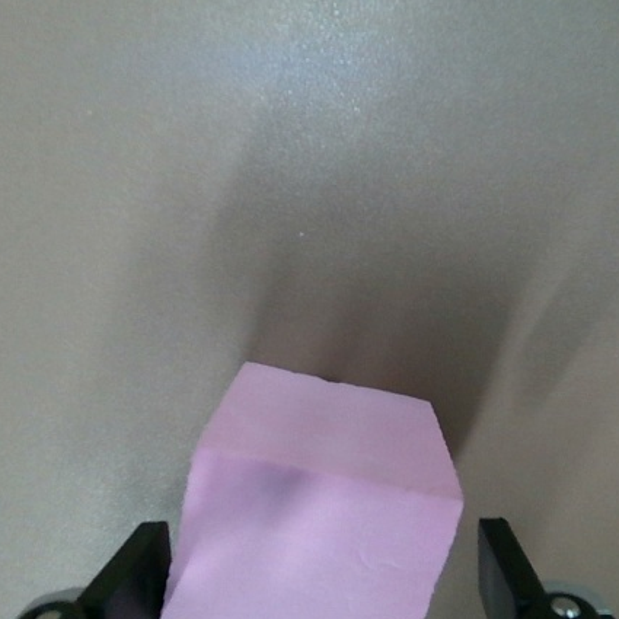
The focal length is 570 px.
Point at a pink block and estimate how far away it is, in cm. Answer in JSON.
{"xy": [322, 509], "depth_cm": 12.7}
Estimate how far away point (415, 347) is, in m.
0.179
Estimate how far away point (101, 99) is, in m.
0.157
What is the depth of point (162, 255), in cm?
16.9
